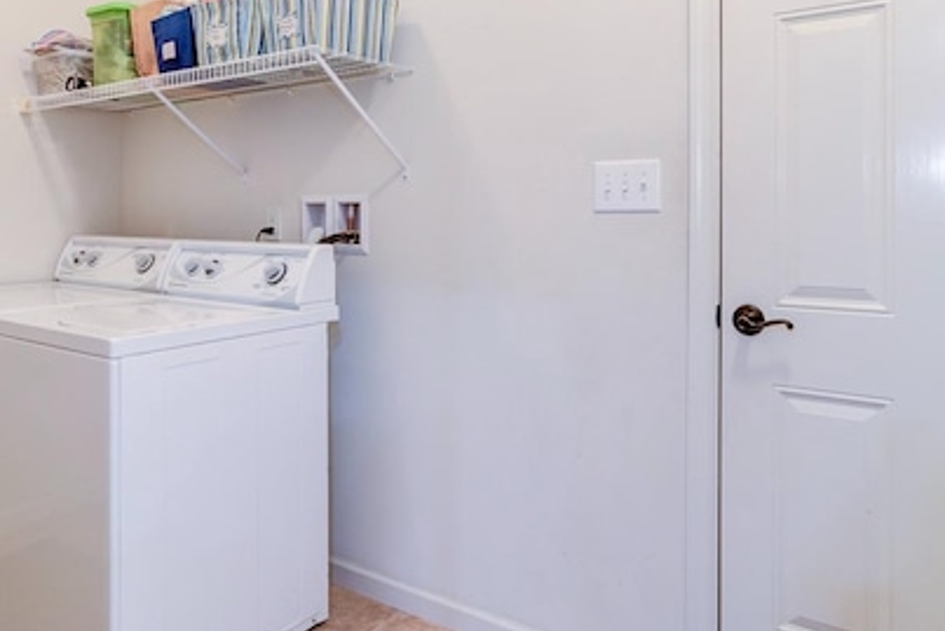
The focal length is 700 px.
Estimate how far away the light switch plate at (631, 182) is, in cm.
156.5
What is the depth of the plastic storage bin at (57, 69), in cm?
236.5
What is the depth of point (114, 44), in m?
2.189
